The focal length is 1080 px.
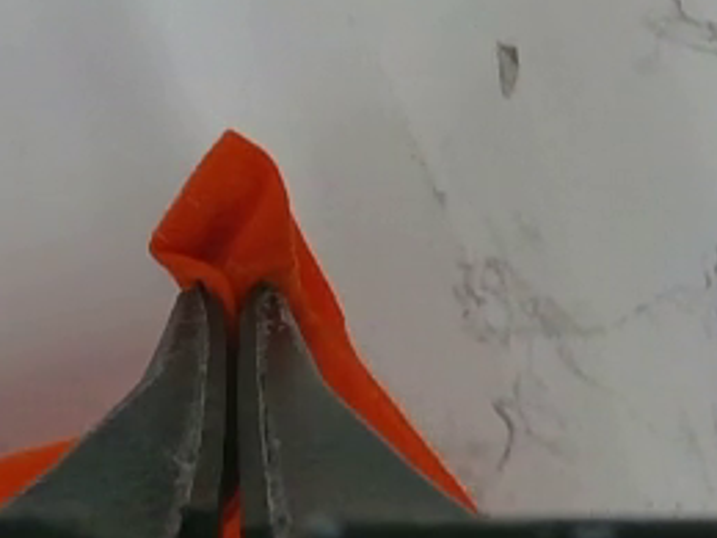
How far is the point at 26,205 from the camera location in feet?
0.738

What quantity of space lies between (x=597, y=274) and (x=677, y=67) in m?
0.052

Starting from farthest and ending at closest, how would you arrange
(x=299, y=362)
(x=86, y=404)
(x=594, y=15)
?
(x=594, y=15)
(x=86, y=404)
(x=299, y=362)

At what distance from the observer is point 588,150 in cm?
24.4

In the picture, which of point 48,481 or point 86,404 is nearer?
point 48,481

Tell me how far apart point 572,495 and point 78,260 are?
0.377 ft

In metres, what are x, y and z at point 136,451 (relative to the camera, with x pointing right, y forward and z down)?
(-0.019, 0.091, 0.015)

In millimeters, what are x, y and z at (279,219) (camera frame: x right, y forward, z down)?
(-11, 144, -7)

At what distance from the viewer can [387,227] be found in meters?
0.236

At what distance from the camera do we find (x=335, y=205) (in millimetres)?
235

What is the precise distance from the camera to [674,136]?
0.247 m

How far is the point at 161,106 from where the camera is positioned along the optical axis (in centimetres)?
23.1

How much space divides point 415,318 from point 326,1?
2.87 inches

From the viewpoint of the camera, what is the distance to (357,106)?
0.237 m

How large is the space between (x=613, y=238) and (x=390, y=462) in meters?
0.162

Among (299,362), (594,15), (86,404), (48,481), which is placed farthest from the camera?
(594,15)

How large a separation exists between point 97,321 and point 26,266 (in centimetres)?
1.9

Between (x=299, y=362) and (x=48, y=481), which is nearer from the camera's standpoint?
(x=48, y=481)

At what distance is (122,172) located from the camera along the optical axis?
229 millimetres

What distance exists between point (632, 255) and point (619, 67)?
0.042m

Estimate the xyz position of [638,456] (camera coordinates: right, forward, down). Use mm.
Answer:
(59, 239, 39)

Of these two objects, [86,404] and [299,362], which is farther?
[86,404]

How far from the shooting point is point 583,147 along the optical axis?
0.800 feet
